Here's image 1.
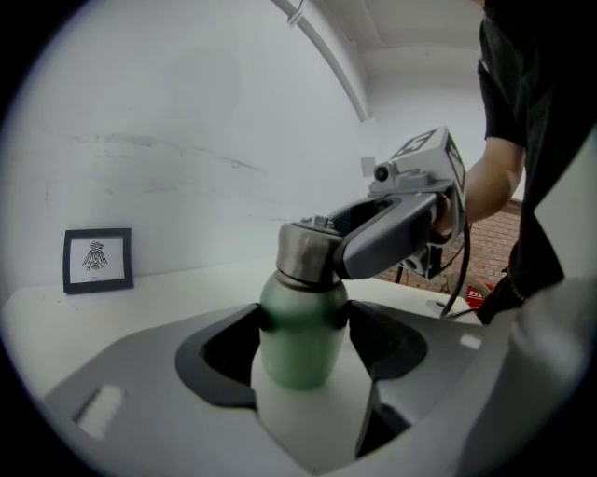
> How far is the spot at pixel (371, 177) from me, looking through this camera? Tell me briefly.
Roughly 1.417 m.
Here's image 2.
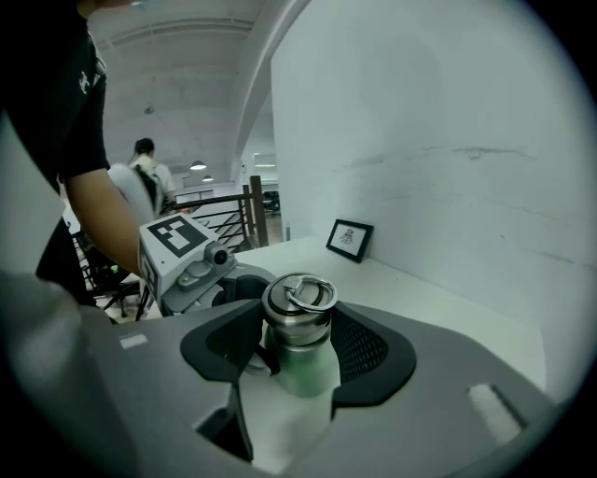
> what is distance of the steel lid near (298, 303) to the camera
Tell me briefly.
About 0.089 m.
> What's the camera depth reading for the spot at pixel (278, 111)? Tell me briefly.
Roughly 0.751 m from the viewpoint.
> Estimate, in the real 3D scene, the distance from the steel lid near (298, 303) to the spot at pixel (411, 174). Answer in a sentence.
I'd say 0.355 m.
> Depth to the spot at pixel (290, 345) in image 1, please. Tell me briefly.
Close to 0.093 m.
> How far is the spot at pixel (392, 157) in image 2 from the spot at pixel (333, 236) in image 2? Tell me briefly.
Somewhere around 0.305 m.
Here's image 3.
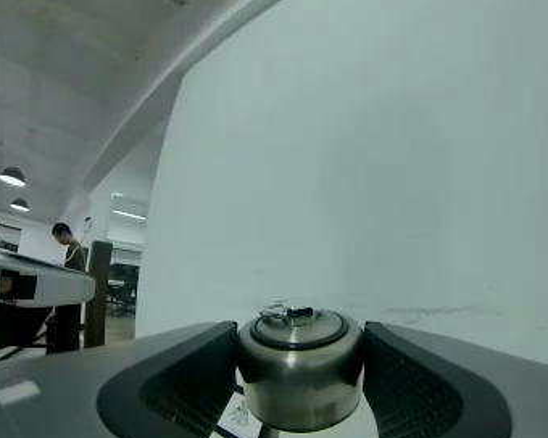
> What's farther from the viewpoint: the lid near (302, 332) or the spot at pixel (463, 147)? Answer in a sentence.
The farther one is the spot at pixel (463, 147).
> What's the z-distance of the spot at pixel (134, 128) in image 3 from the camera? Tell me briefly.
Estimated at 1.806 m.
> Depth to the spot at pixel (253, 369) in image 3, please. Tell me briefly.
0.085 m, roughly.
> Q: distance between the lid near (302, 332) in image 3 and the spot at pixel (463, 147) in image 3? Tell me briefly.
~0.381 m
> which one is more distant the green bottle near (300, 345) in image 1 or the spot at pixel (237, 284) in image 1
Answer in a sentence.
The spot at pixel (237, 284) in image 1, it's more distant.
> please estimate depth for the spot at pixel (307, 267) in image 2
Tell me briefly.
Around 0.394 m.
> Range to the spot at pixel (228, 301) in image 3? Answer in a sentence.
The depth is 0.552 m.
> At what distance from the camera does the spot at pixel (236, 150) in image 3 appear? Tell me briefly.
Maybe 0.671 m.
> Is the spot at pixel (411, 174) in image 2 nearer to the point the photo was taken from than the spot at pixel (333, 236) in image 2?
Yep
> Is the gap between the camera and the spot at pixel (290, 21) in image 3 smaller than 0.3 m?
Nope
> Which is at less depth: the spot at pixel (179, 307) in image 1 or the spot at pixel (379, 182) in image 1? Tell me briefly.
The spot at pixel (379, 182) in image 1, I think.
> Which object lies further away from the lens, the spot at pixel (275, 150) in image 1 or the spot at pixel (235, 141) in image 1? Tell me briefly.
Looks like the spot at pixel (275, 150) in image 1.
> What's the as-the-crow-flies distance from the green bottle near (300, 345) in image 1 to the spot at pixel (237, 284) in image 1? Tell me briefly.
About 0.229 m, straight-line.
